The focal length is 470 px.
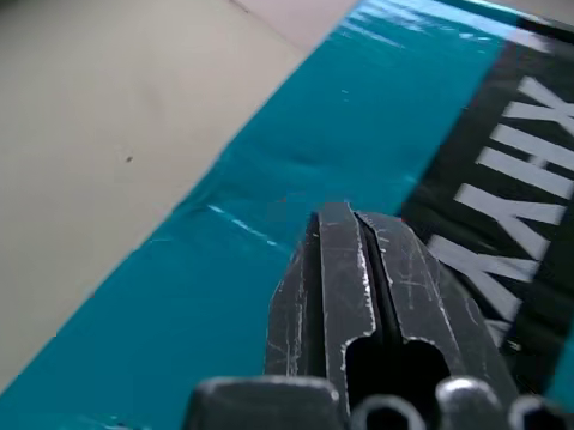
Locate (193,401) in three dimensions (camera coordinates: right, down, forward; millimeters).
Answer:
(-11, 22, 58)

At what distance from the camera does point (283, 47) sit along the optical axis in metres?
0.258

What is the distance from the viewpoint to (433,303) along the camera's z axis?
66 millimetres

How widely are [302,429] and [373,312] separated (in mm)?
18

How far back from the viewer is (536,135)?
6.73 inches

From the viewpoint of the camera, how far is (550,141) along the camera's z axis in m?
0.168

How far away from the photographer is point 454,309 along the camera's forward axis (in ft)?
0.214

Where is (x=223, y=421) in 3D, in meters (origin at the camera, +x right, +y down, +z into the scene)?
(-0.007, 0.023, 0.055)

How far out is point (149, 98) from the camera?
0.261 m

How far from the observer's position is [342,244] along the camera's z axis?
7.4cm

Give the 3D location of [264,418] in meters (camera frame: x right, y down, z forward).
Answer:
(-0.003, 0.023, 0.055)

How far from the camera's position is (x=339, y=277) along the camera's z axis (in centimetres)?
6.9

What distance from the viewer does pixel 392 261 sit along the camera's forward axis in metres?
0.072
